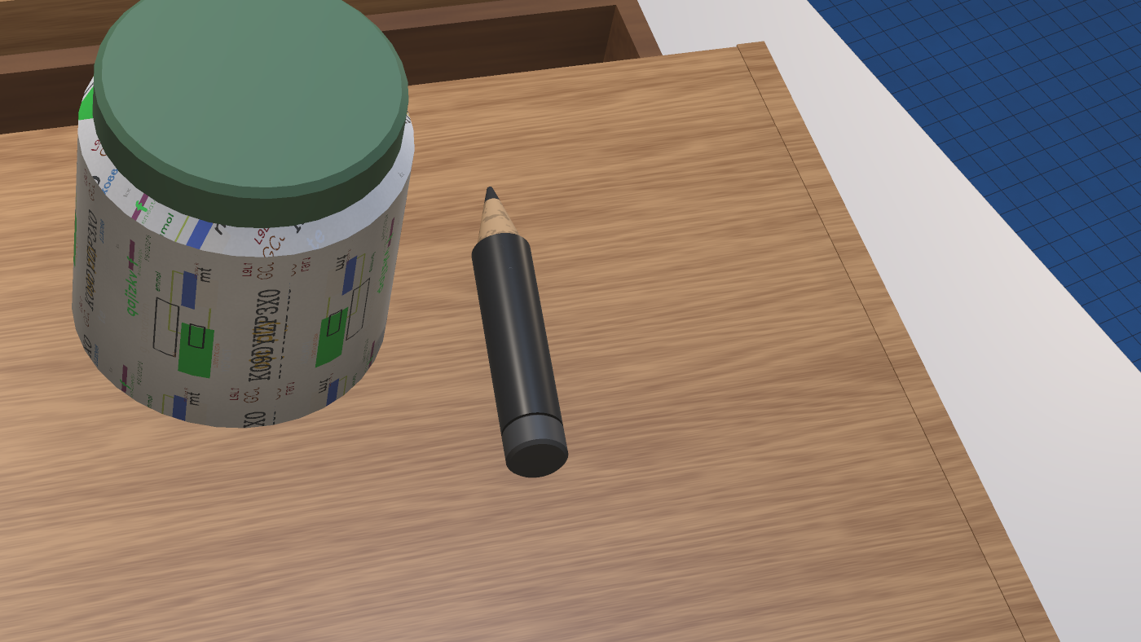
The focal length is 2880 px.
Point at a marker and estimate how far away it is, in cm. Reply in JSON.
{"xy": [517, 346], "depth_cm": 79.9}
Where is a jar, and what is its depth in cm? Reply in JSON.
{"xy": [240, 205], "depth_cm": 71.7}
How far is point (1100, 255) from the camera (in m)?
2.365
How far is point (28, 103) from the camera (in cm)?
92.3
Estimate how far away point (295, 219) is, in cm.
72.5
